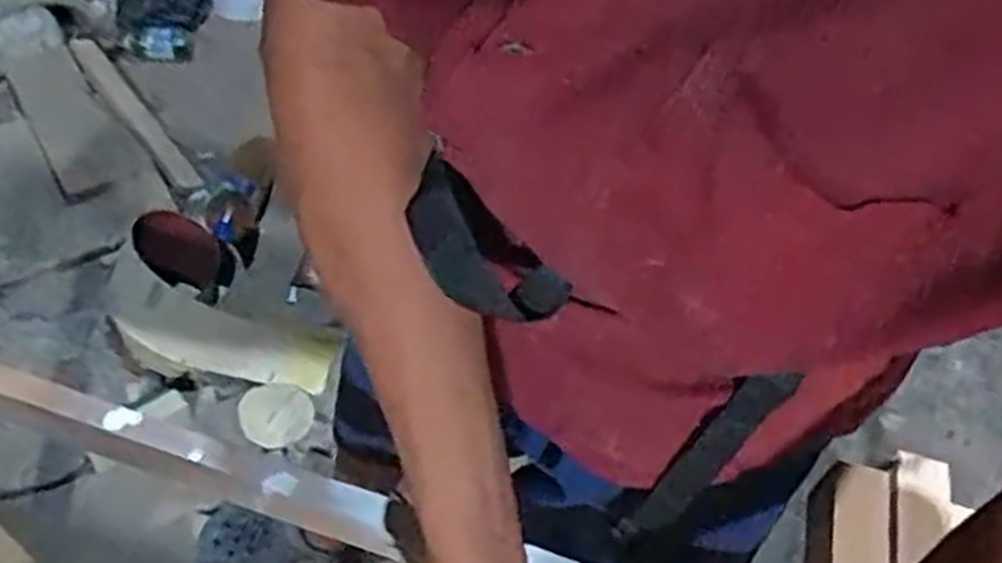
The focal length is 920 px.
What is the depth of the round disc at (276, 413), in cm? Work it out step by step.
Endpoints: (237, 416), (315, 416)
True span ≈ 12.5 cm
Span in the image = 315 − 237 = 78 px
Depth = focal length × true span / span in the image = 920 × 12.5 / 78 = 147.4 cm
